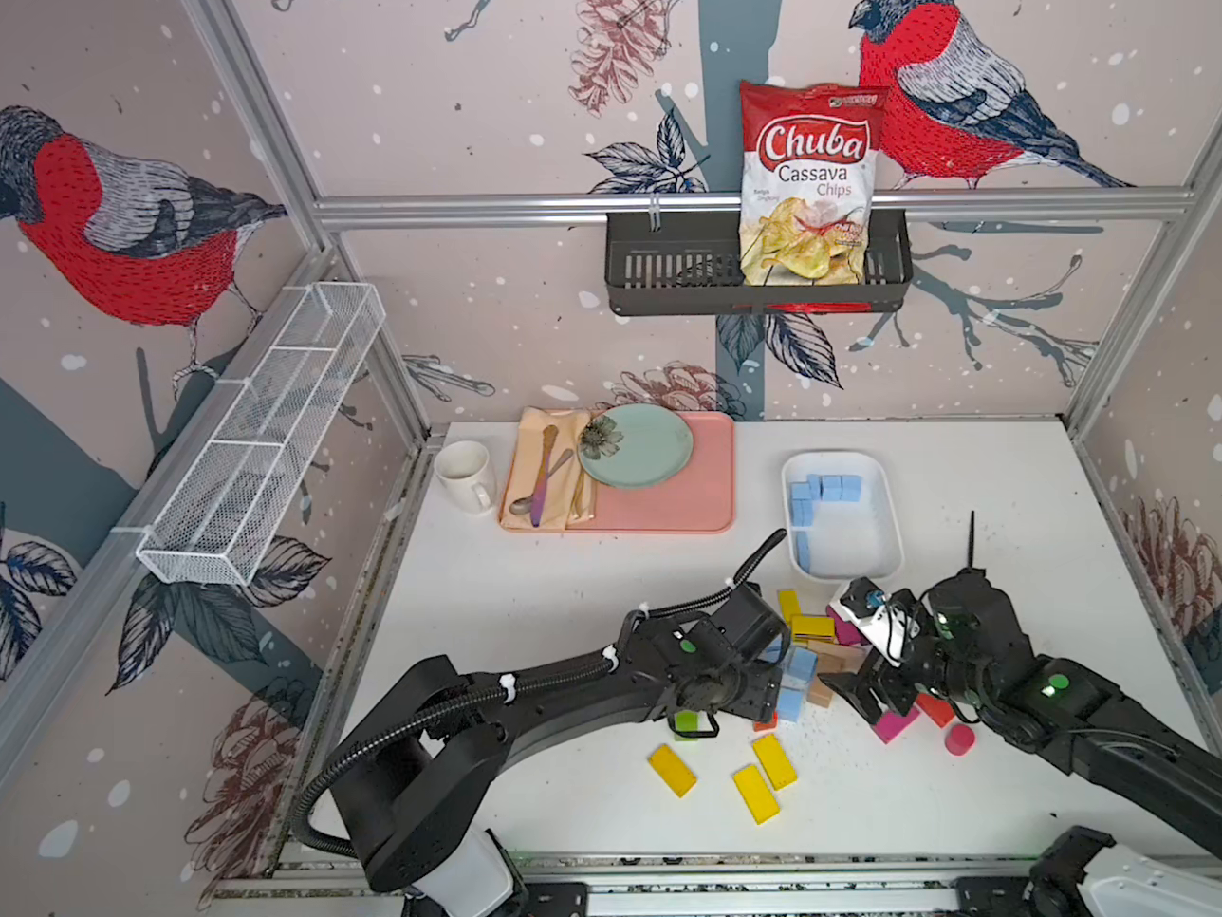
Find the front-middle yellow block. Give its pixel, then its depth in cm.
(760, 800), 82.6 cm
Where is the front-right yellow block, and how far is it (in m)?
(778, 766), 0.850 m
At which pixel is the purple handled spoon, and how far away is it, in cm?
(550, 432), 121.1 cm
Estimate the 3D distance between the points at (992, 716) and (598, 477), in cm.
71.0
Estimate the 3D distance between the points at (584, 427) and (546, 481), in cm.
12.3
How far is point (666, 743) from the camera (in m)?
0.865
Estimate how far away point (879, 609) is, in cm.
67.9
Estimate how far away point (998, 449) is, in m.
1.202
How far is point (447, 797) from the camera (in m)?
0.426
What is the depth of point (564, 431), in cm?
121.1
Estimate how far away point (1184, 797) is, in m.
0.491
